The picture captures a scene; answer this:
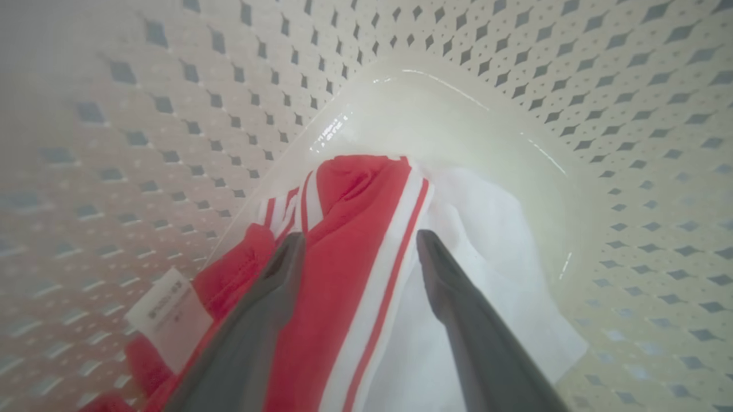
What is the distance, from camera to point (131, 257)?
0.112m

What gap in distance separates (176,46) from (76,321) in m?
0.106

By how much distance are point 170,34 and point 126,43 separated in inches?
0.51

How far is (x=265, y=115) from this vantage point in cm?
13.9

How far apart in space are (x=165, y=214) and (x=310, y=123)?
96mm

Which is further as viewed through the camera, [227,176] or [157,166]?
[227,176]

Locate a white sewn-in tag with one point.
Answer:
(169, 311)

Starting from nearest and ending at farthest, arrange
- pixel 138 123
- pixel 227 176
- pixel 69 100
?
pixel 69 100
pixel 138 123
pixel 227 176

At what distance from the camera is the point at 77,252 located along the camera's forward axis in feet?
0.288

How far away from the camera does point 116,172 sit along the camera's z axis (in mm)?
87

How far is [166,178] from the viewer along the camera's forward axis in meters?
0.108

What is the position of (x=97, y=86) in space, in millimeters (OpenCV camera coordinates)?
(-69, -34, 67)

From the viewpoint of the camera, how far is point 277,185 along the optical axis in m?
0.172

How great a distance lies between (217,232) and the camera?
0.161 metres

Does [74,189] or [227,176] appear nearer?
[74,189]

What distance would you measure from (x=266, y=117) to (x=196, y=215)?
0.060m

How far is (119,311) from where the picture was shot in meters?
0.117

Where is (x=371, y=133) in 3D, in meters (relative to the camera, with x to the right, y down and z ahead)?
(0.003, -0.056, 0.184)
